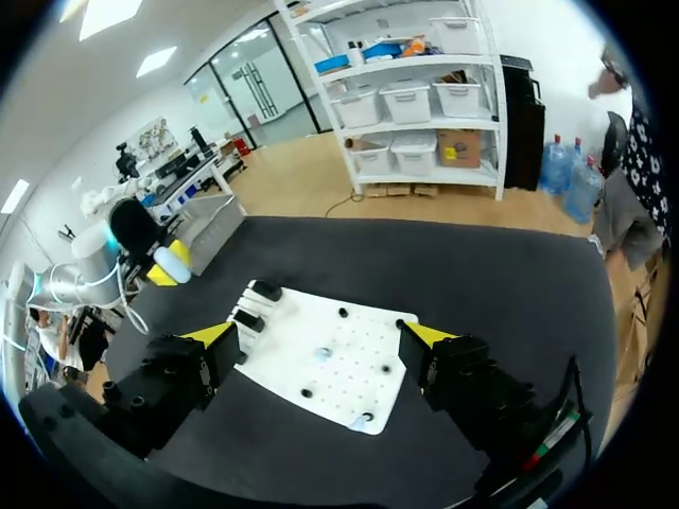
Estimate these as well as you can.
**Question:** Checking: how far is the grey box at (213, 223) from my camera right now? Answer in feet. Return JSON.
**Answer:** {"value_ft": 1.7}

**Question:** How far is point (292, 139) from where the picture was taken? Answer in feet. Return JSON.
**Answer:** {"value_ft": 12.2}

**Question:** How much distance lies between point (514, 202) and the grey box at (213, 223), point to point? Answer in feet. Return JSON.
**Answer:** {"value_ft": 5.8}

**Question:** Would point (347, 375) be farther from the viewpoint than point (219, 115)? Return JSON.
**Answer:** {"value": false}

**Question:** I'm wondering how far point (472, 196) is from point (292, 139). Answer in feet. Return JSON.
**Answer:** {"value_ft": 10.9}

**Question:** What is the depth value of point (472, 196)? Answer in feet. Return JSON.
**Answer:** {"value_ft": 4.5}

